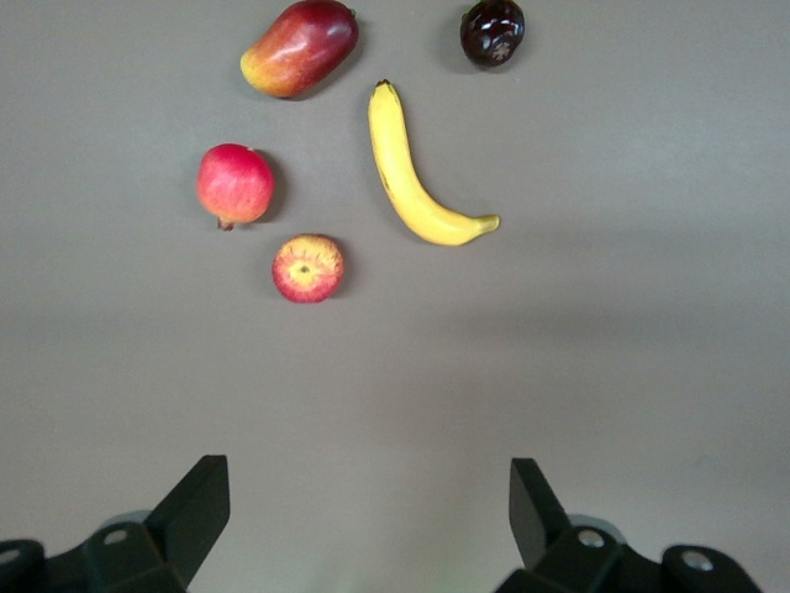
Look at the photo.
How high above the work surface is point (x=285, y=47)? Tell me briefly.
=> Measured up from the work surface, point (x=285, y=47) is at 5.0 centimetres.
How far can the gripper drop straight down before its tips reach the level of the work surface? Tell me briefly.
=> The tool tip's height over the work surface is 39.5 centimetres.
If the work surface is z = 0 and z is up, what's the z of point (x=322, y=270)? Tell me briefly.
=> Measured up from the work surface, point (x=322, y=270) is at 6.3 centimetres.
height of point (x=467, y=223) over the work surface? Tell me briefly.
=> Point (x=467, y=223) is 2.4 centimetres above the work surface.
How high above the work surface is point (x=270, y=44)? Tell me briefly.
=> Point (x=270, y=44) is 4.7 centimetres above the work surface.
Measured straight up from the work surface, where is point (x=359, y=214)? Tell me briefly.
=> Measured up from the work surface, point (x=359, y=214) is at 0.0 centimetres.
